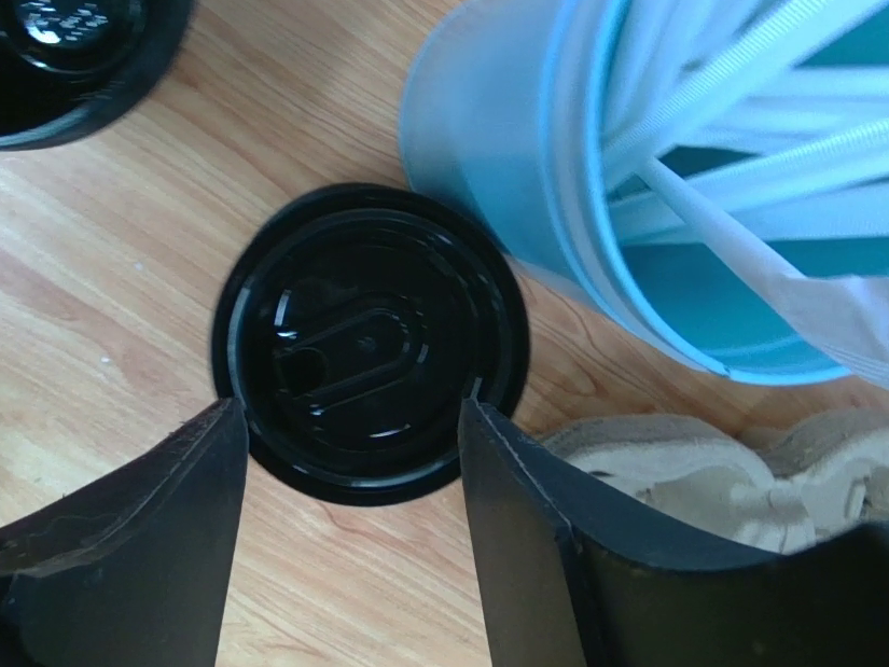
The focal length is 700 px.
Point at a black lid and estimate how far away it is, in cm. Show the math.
Pixel: (371, 314)
Opposite edges: (263, 465), (472, 221)
Span in pixels = √((472 − 263)² + (465 − 221)²) = 321 px
Actual span ≈ 9.1 cm
Distance from the camera = focal length × actual span ÷ span in pixels = 700 × 9.1 ÷ 321 = 19.8 cm
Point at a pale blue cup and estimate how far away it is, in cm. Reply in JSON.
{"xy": [500, 114], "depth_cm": 16.6}
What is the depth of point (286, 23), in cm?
25.2
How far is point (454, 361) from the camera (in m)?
0.205
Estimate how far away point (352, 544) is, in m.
0.313
